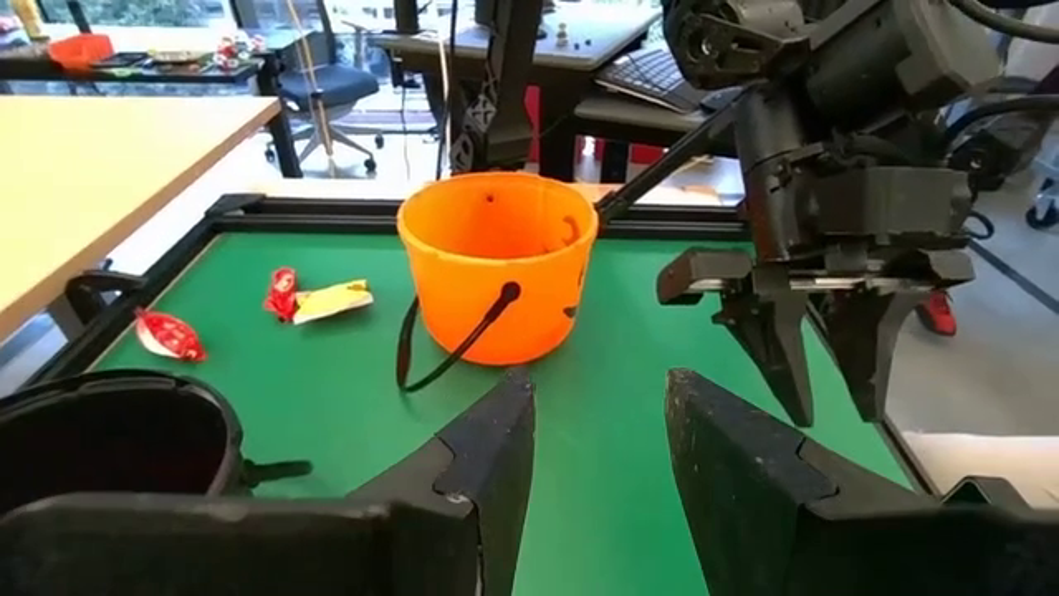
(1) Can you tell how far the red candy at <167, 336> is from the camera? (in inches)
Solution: 20.1 in.
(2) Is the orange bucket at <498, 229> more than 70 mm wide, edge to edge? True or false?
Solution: True.
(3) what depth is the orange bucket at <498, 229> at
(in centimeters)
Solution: 57.6 cm.
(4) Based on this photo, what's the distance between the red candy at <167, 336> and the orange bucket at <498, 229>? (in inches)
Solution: 13.4 in.
